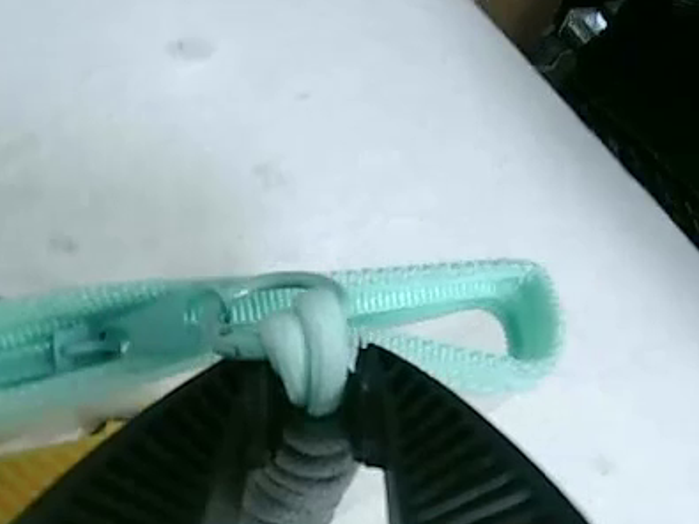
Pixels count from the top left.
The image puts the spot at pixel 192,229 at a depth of 411 mm.
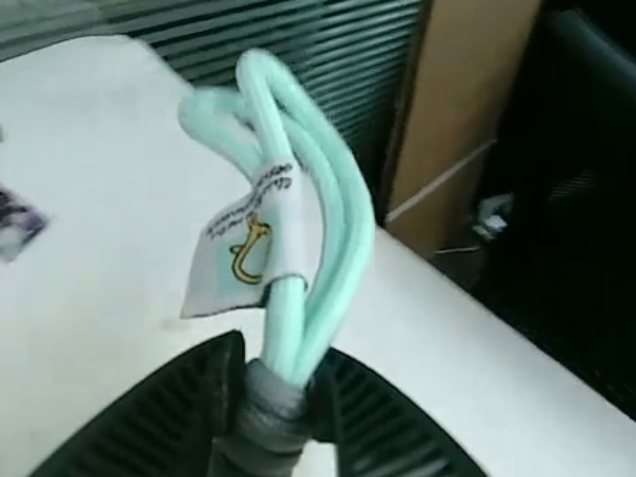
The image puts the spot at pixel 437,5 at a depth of 1147 mm.
